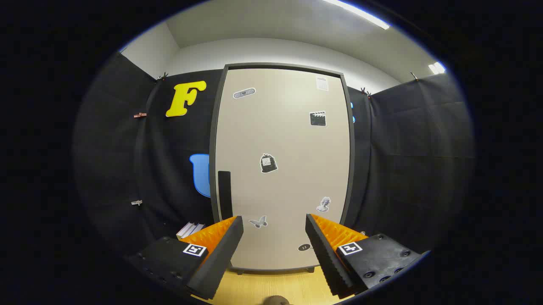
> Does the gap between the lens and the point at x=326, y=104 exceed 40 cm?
no
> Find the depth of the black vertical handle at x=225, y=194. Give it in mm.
314 mm
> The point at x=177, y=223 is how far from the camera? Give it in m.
0.660 m
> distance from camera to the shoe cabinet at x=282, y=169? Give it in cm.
31.6 cm
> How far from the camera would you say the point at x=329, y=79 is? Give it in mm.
311 mm
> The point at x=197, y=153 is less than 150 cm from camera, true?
yes
